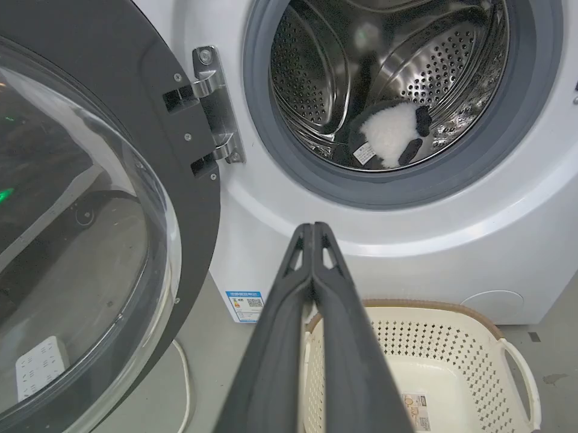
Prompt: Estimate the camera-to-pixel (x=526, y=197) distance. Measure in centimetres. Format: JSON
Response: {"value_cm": 36.6}

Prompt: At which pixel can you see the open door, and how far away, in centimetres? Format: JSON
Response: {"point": [49, 180], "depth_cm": 23.9}

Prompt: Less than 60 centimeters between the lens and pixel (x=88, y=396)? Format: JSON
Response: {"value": true}

